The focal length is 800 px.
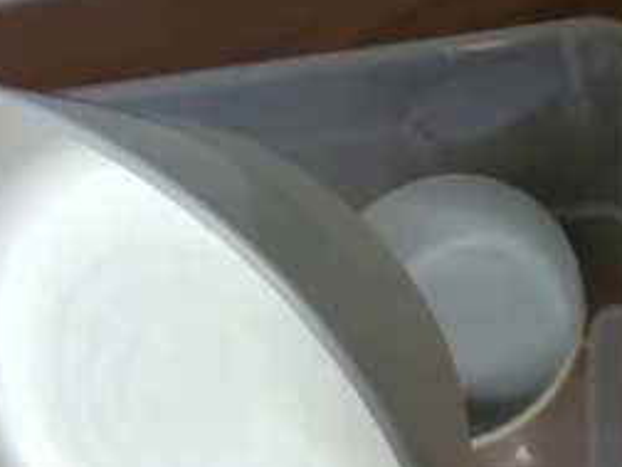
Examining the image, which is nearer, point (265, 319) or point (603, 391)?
point (265, 319)

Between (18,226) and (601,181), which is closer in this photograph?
(18,226)

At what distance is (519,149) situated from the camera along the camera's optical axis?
35.3 cm

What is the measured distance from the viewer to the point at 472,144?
0.353 meters

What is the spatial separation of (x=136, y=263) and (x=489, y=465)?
0.272 m

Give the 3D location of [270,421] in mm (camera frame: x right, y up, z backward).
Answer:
(-6, -32, -135)

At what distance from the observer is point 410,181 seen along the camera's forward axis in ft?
1.228

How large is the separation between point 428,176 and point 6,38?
39.8 centimetres

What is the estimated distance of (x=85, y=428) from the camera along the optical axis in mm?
151

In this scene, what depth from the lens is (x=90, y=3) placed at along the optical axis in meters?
0.616

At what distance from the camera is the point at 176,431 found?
0.472 ft

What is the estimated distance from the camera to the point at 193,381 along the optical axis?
0.139 metres

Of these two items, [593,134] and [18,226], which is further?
[593,134]

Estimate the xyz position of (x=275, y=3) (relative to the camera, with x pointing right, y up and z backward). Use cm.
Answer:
(-1.9, 14.4, -53.5)

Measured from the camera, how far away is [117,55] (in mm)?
584

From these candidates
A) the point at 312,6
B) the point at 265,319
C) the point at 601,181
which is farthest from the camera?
the point at 312,6

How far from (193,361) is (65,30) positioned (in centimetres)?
52.7

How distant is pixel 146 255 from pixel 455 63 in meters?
0.193

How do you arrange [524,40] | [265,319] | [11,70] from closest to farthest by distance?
[265,319] < [524,40] < [11,70]

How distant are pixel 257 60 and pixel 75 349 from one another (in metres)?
0.399

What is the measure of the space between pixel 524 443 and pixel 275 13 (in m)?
0.316

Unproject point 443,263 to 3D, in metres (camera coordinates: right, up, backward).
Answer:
(0.062, -0.014, -0.368)

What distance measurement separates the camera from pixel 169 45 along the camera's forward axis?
0.565 metres
